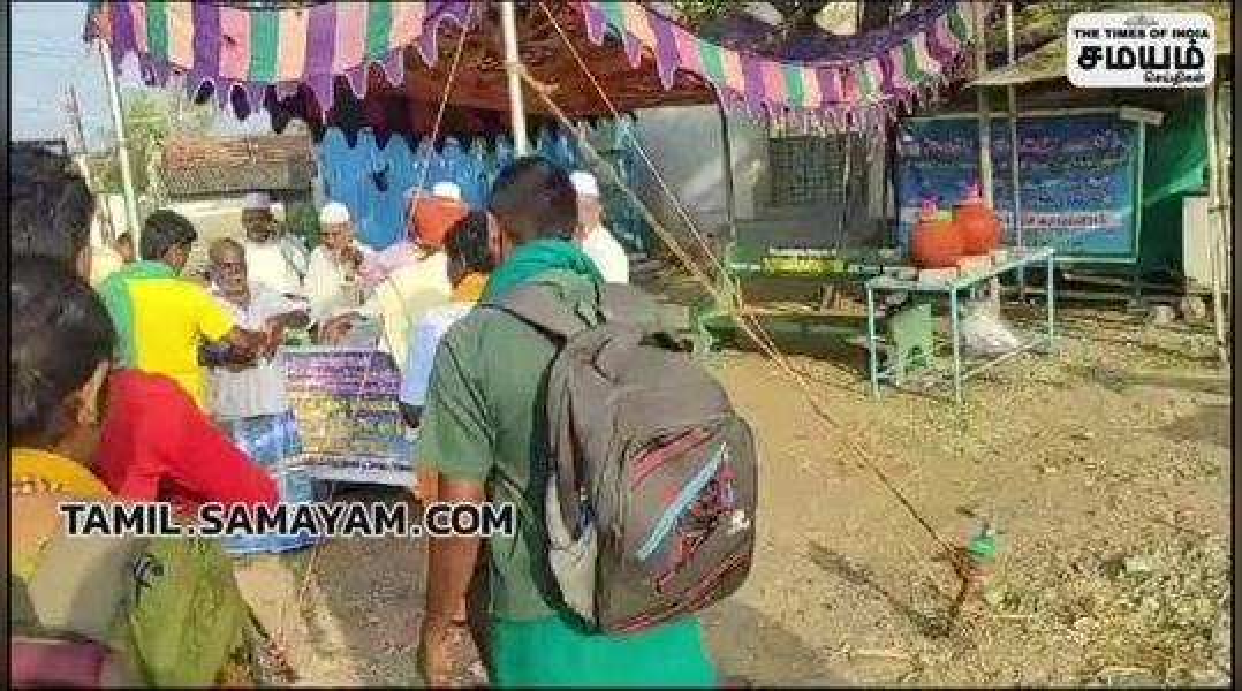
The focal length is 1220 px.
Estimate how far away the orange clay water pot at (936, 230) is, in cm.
585.5
